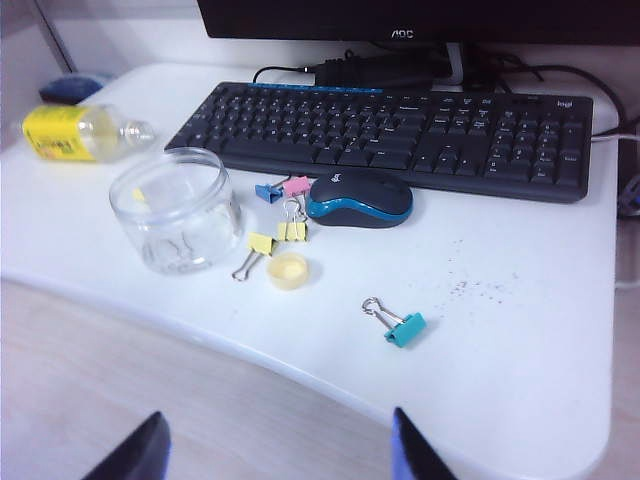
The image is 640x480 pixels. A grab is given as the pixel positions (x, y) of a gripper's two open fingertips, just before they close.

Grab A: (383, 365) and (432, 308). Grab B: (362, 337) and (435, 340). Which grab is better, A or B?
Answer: A

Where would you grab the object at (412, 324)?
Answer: [[381, 307], [435, 360]]

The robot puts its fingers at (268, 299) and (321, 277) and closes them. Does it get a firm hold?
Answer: No

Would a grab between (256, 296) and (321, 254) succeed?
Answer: Yes

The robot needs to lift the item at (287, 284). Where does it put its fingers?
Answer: [[256, 284], [320, 264]]

